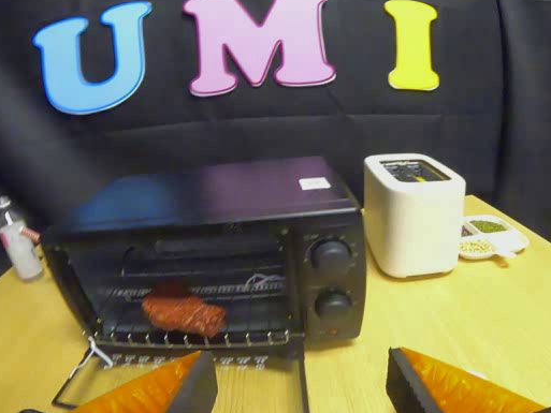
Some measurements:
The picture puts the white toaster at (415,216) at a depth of 44.6 centimeters.
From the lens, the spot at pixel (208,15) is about 74.2 centimeters away.
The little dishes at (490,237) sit 51.9 centimeters from the camera.
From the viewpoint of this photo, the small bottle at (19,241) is 54.5 centimeters away.
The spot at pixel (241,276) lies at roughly 45.4 centimeters from the camera.
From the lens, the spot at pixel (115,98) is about 77.3 centimeters away.
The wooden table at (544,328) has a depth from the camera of 30.8 centimeters.
